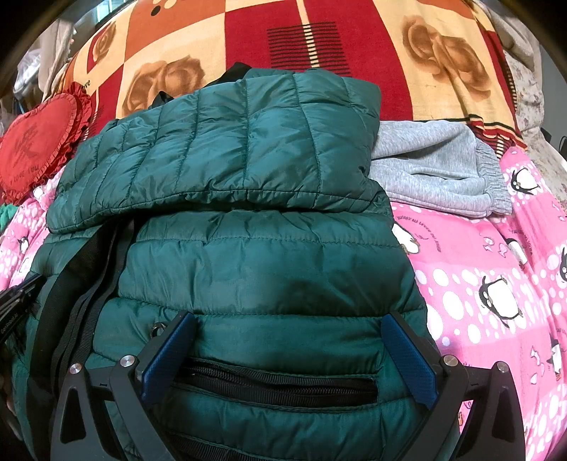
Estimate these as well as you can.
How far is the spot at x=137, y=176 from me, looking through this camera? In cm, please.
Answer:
It's about 14.6 cm away.
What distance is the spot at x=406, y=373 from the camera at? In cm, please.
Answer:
Depth: 7.1 cm.
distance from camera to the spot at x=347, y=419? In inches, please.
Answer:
Depth: 2.6 in.
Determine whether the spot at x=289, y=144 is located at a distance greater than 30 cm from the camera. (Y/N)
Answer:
N.
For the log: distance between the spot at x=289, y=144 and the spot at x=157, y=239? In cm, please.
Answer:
Straight line: 12.0 cm.
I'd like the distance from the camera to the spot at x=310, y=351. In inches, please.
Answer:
Estimated at 3.5 in.
